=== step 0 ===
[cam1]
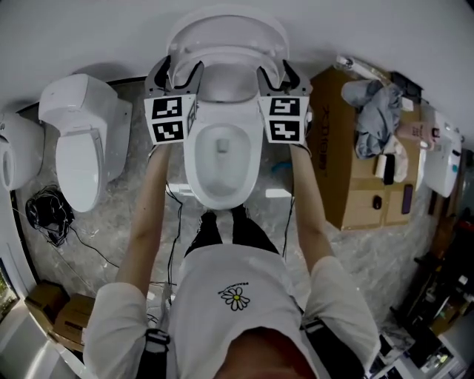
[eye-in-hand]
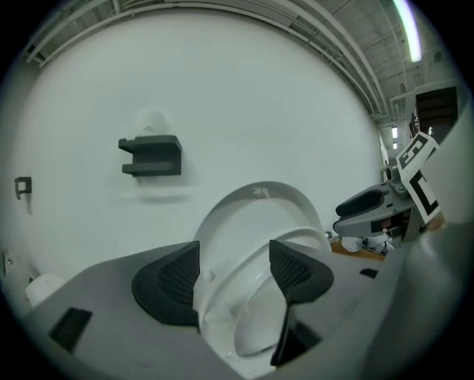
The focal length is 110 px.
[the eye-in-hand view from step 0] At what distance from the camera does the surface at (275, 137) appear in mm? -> 441
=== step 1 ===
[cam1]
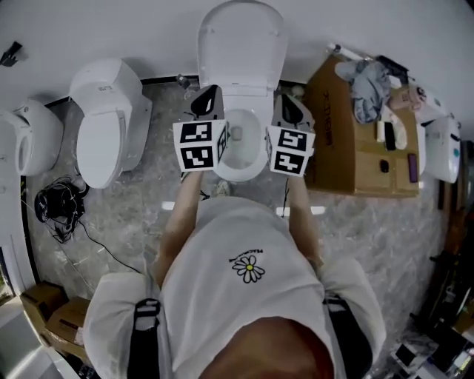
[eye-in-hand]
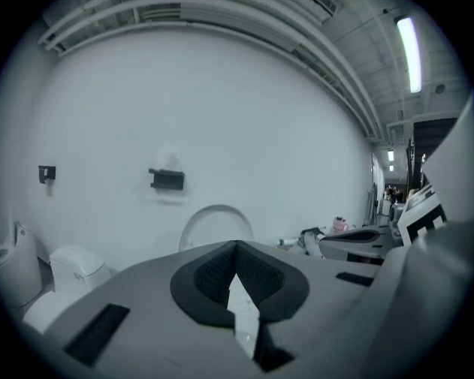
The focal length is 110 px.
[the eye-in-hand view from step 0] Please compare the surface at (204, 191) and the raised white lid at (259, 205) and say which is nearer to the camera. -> raised white lid at (259, 205)
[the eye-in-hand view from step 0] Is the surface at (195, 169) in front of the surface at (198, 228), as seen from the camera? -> No.
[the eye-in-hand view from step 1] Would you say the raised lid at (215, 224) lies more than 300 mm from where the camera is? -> Yes.
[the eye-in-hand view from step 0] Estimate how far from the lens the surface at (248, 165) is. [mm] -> 409
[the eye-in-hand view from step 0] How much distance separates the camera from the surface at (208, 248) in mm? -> 183
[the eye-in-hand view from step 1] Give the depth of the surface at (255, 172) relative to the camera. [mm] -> 749
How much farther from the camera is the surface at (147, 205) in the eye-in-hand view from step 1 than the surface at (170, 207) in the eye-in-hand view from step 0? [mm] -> 210
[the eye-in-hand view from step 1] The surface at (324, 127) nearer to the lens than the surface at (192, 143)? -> No.
